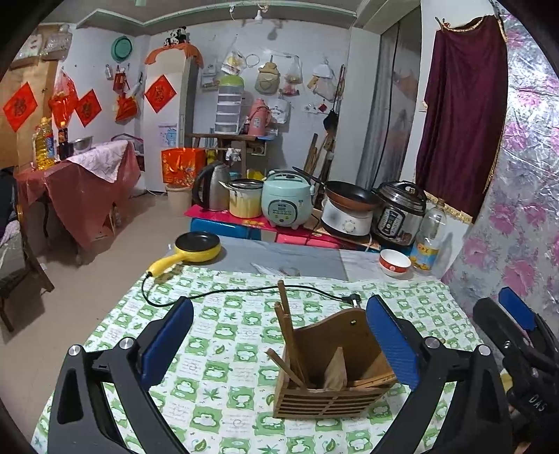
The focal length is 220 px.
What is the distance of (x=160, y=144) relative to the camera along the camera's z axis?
194.2 centimetres

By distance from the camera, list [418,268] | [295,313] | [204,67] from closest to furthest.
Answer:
[295,313]
[418,268]
[204,67]

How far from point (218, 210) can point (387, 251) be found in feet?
2.503

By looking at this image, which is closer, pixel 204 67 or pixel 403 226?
pixel 403 226

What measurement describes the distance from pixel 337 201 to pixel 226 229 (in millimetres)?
480

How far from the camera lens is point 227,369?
317 millimetres

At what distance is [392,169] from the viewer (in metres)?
1.988

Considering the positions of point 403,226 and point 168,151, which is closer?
point 403,226

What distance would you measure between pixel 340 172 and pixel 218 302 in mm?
2022

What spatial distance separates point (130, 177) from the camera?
1424 mm

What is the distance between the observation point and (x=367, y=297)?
0.549 m

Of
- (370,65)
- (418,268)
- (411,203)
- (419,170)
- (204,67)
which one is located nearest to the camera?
(418,268)

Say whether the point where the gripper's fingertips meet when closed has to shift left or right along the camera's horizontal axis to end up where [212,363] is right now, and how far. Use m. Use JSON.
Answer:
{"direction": "left", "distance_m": 0.121}

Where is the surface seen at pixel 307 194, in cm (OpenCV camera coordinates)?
(10.4, -17.1, 83.2)

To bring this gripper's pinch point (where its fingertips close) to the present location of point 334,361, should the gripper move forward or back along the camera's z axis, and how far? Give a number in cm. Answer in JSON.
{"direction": "forward", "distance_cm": 10.9}

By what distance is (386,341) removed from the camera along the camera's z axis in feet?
0.277

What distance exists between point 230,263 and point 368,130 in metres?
1.995

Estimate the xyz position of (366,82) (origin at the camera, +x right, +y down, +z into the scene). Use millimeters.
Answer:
(858, -1548, 1610)

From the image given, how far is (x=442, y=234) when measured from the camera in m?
0.645

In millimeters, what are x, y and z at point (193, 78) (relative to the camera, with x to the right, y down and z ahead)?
(-967, -1753, 1741)

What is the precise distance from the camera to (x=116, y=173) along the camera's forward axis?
4.039 feet

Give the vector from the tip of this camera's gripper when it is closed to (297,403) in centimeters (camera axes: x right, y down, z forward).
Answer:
(2.1, 18.0, 8.6)

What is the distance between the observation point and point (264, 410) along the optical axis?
0.255m

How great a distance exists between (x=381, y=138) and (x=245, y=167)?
1.426 meters

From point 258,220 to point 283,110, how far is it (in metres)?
1.607

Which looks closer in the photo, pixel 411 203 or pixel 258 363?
pixel 258 363

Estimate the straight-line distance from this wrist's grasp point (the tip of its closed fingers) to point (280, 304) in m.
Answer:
0.094
